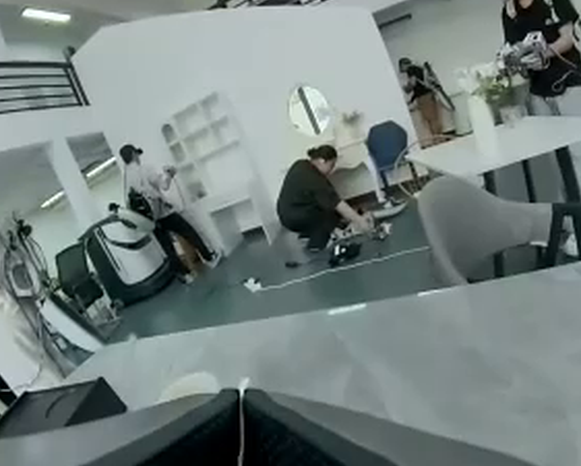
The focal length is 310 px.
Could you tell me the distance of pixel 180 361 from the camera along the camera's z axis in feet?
1.893

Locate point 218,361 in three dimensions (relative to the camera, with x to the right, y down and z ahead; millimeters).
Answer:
(-130, 240, 542)

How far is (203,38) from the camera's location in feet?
10.943

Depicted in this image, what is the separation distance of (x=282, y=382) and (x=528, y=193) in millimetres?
1528

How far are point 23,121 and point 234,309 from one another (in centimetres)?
350.9

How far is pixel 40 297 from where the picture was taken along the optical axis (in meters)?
1.122

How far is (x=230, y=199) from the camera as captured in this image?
3640mm

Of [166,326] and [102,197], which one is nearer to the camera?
[166,326]

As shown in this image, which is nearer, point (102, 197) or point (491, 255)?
point (491, 255)

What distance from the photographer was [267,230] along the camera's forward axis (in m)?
3.720

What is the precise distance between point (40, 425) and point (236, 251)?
11.504 ft

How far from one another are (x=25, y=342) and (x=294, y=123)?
10.987ft

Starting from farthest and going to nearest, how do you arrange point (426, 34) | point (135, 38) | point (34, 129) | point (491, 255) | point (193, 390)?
point (426, 34), point (135, 38), point (34, 129), point (491, 255), point (193, 390)

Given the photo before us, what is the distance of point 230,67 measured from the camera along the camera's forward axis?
11.250ft

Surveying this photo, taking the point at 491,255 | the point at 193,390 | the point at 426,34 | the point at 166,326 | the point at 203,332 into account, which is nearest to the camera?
the point at 193,390

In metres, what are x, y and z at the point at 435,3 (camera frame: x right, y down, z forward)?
(2.657, -3.980, 4.623)

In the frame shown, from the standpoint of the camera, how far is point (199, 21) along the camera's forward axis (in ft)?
10.723

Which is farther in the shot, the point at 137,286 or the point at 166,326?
the point at 137,286

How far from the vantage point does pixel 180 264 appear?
358.9 cm

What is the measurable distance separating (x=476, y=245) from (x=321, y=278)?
1.640m

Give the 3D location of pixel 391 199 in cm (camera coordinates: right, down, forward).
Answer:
(109.6, -35.5, 333.6)

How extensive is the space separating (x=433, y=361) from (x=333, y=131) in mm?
3466

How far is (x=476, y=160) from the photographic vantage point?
99.4 centimetres
